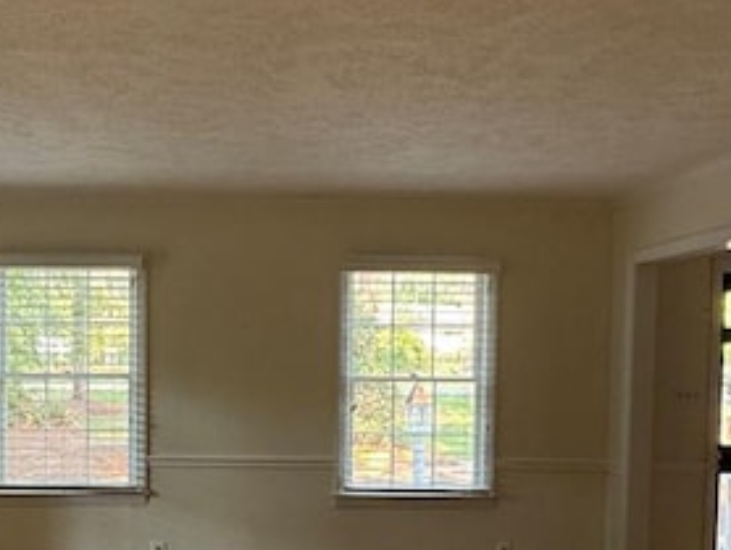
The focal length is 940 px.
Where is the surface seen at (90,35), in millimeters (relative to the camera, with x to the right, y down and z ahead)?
(-820, -704, 2833)

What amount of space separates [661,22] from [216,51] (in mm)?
1272

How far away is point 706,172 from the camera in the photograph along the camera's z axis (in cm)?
496

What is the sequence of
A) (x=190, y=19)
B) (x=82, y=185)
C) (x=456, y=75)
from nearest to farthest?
(x=190, y=19), (x=456, y=75), (x=82, y=185)

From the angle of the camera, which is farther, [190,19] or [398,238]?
[398,238]

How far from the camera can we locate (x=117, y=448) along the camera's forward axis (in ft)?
17.5

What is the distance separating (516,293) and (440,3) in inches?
129

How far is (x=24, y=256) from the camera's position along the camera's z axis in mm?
5246

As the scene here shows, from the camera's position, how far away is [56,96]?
3.42 m

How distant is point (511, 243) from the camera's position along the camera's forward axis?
229 inches

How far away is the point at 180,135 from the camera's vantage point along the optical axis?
4.04 m

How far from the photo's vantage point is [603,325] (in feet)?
19.3

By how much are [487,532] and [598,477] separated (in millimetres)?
737

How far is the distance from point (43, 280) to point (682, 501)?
4.01 metres

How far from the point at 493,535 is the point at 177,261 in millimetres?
2472

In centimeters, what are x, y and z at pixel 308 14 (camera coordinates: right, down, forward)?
(-17, -70, 274)

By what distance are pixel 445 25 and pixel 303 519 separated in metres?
3.41

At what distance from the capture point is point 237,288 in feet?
18.0

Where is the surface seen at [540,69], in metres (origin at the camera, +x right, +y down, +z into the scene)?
(0.55, -0.65, 3.33)

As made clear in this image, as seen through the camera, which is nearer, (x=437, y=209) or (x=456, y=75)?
(x=456, y=75)

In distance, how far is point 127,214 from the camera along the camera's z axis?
5.42 metres

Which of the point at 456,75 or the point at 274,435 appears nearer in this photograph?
the point at 456,75

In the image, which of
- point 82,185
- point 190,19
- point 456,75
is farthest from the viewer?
point 82,185
